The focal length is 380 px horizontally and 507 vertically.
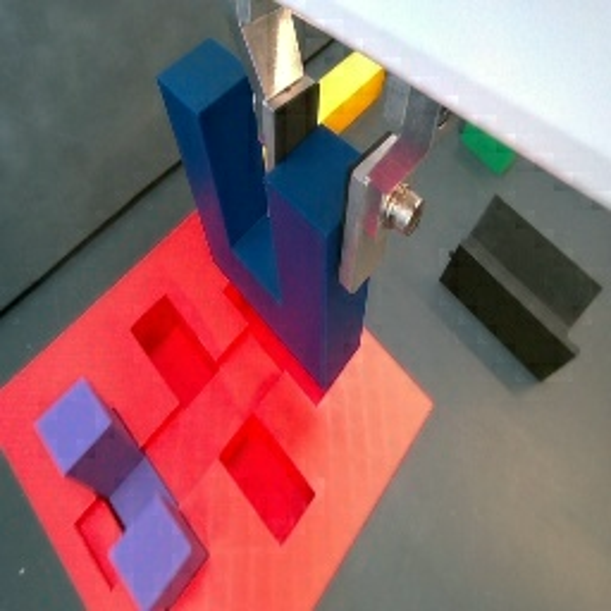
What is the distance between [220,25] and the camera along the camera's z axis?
419mm

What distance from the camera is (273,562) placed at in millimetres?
236

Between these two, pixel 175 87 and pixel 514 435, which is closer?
pixel 175 87

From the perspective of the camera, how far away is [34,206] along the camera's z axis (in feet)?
1.115

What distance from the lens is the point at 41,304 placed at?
347 millimetres

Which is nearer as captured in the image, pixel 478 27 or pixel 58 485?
pixel 478 27

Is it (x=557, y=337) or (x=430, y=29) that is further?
(x=557, y=337)

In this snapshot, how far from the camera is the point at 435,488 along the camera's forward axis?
12.25 inches

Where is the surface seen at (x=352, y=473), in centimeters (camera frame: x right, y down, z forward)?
(3.7, 8.6, 25.9)

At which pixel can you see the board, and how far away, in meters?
(361, 430), 0.271 meters

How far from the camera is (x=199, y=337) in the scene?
0.945 feet

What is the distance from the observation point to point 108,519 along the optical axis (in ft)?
0.806

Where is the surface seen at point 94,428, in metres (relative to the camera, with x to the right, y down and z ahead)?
(-0.112, 0.050, 0.204)

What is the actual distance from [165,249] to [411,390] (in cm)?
21.7

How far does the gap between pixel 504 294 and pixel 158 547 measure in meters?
0.312

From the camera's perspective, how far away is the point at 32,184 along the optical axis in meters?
0.337

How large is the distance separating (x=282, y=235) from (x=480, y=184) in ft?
1.240

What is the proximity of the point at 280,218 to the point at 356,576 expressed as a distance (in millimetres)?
234
